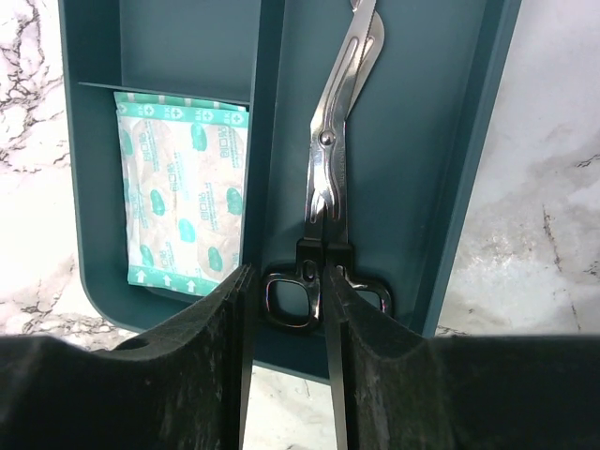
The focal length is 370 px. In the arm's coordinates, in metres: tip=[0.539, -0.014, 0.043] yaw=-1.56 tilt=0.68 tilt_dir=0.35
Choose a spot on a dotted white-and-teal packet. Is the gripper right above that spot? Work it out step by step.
Dotted white-and-teal packet: pixel (182, 144)
Spot straight below the gripper: (297, 265)
Offset right in the image ≈ -0.052 m
Offset up in the image ≈ 0.053 m
Image right, in the arm's axes = (cos(yaw), sin(yaw)) = (cos(-1.56), sin(-1.56)) = (0.011, -1.000)
Image up, in the arm's axes = (-sin(yaw), cos(yaw)) = (1.000, 0.011)
Move = offset right * image right + offset up * image up = -0.052 * (0.011, -1.000) + 0.053 * (1.000, 0.011) = (0.052, 0.053) m
New position = tip + move = (0.539, -0.014) + (0.052, 0.053) = (0.591, 0.039) m
Distance to move = sqrt(0.052^2 + 0.053^2) = 0.074 m
Lined up (within 0.02 m)? 0.074 >= 0.02, so no
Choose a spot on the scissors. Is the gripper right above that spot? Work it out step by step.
Scissors: pixel (323, 243)
Spot straight below the gripper: (297, 265)
Offset right in the image ≈ 0.011 m
Offset up in the image ≈ 0.010 m
Image right, in the arm's axes = (cos(yaw), sin(yaw)) = (cos(-1.56), sin(-1.56)) = (0.011, -1.000)
Image up, in the arm's axes = (-sin(yaw), cos(yaw)) = (1.000, 0.011)
Move = offset right * image right + offset up * image up = 0.011 * (0.011, -1.000) + 0.010 * (1.000, 0.011) = (0.010, -0.011) m
New position = tip + move = (0.539, -0.014) + (0.010, -0.011) = (0.549, -0.025) m
Distance to move = sqrt(0.010^2 + (-0.011)^2) = 0.015 m
Lined up (within 0.02 m)? 0.015 < 0.02, so yes
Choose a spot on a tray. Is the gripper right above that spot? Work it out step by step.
Tray: pixel (259, 55)
Spot straight below the gripper: (297, 265)
Offset right in the image ≈ -0.008 m
Offset up in the image ≈ 0.083 m
Image right, in the arm's axes = (cos(yaw), sin(yaw)) = (cos(-1.56), sin(-1.56)) = (0.011, -1.000)
Image up, in the arm's axes = (-sin(yaw), cos(yaw)) = (1.000, 0.011)
Move = offset right * image right + offset up * image up = -0.008 * (0.011, -1.000) + 0.083 * (1.000, 0.011) = (0.083, 0.009) m
New position = tip + move = (0.539, -0.014) + (0.083, 0.009) = (0.622, -0.005) m
Distance to move = sqrt(0.083^2 + 0.009^2) = 0.083 m
Lined up (within 0.02 m)? 0.083 >= 0.02, so no
